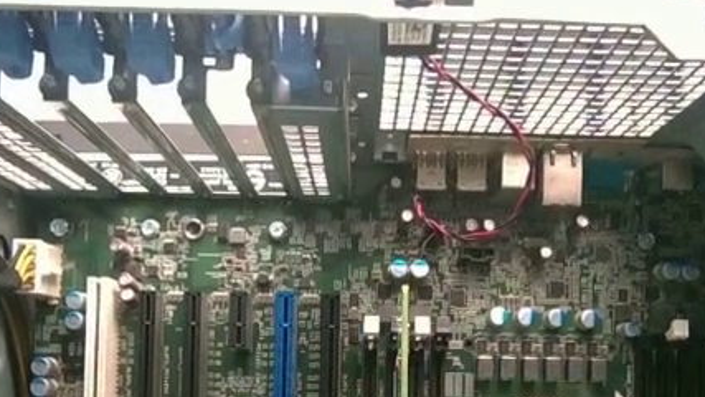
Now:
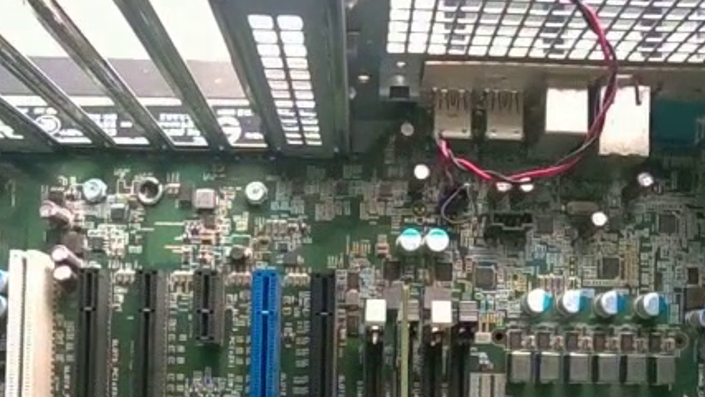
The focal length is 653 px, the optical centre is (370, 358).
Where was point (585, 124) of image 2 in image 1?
[526, 186]
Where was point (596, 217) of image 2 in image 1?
[544, 250]
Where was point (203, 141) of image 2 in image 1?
[236, 190]
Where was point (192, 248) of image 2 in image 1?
[227, 274]
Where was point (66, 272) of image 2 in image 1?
[130, 293]
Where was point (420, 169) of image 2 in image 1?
[406, 213]
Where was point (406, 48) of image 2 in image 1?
[394, 126]
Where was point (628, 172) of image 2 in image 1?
[570, 214]
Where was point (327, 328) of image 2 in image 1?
[334, 337]
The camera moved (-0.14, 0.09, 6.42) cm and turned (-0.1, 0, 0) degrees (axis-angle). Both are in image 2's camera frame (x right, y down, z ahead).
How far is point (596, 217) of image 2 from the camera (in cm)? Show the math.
Match in image 1: (544, 250)
Lens distortion: small
Without the rotation = (544, 250) rotated by (0.1, 0, 0) degrees = (544, 249)
Shift in x = 544 − 596 = -52 px
Pixels from centre = 544 − 370 = 174 px
Depth = (focal length × move right − pixels from centre × move ahead) ÷ shift = (653 × (-0.14) − 174 × 6.42) ÷ (-52) = (-91.42 − 1117.08) ÷ (-52) = -1208.5 ÷ (-52) = 23.2 cm
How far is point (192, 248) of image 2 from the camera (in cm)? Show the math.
Match in image 1: (227, 274)
Lens distortion: small
Without the rotation = (227, 274) rotated by (0.1, 0, 0) degrees = (227, 273)
Shift in x = 227 − 192 = 35 px
Pixels from centre = 227 − 370 = -143 px
Depth = (focal length × move right − pixels from centre × move ahead) ÷ shift = (653 × (-0.14) − (-143) × 6.42) ÷ 35 = (-91.42 − (-918.06)) ÷ 35 = 826.64 ÷ 35 = 23.6 cm
